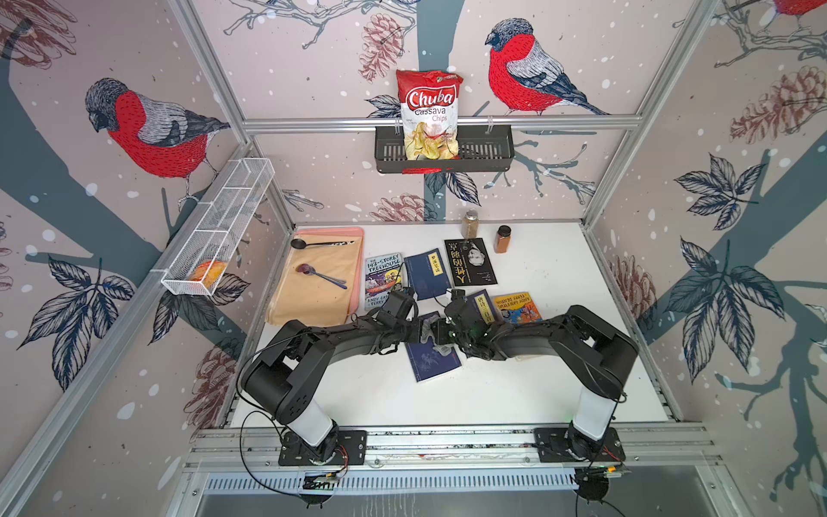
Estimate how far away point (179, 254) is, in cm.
67.4
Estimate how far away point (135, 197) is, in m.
0.628
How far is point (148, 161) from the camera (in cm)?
65.7
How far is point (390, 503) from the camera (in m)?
0.681
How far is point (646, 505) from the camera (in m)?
0.678
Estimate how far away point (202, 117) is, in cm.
80.5
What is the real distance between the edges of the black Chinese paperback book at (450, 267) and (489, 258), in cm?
14.5
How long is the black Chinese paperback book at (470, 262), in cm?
20.5
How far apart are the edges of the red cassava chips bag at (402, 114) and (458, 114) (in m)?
0.152
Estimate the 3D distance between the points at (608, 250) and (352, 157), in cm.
98.6
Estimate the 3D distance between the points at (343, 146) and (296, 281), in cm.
48.4
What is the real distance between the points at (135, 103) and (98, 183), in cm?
19.4
